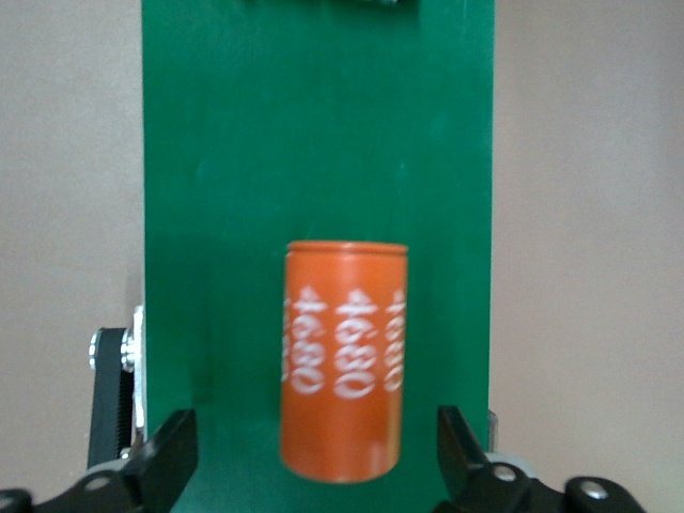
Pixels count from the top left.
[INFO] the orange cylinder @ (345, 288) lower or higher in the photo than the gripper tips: higher
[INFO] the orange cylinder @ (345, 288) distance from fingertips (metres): 0.063
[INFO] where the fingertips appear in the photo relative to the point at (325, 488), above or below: above
